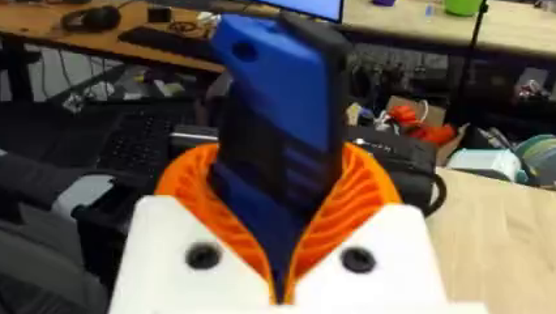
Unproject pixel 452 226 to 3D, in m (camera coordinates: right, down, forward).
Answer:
(0.258, 0.103, 0.724)

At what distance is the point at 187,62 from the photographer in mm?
1442

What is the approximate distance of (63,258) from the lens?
403mm

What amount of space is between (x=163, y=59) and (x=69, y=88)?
1.606 meters

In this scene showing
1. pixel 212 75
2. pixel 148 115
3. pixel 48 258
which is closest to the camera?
pixel 48 258

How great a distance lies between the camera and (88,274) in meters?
0.393

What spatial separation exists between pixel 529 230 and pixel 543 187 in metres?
0.331

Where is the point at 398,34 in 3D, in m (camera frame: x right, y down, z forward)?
(0.499, -0.508, 1.964)

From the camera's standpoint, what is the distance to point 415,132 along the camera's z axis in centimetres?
110.5

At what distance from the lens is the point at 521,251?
27.20 inches

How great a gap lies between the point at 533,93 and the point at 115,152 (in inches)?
87.11

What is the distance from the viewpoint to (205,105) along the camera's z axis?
3.244 feet

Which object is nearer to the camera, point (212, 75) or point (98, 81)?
point (212, 75)

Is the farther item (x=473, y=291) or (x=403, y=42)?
(x=403, y=42)

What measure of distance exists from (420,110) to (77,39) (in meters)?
1.119

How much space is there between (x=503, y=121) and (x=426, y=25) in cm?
52.3

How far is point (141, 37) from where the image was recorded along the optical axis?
5.217 ft

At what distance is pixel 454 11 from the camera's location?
2264mm

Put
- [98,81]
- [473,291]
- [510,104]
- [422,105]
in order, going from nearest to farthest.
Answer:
1. [473,291]
2. [422,105]
3. [510,104]
4. [98,81]

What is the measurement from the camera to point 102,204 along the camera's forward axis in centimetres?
38.4

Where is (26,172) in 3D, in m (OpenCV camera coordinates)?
(-0.218, 0.013, 0.409)

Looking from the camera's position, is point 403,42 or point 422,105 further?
point 403,42

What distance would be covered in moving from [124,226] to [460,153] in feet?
2.491
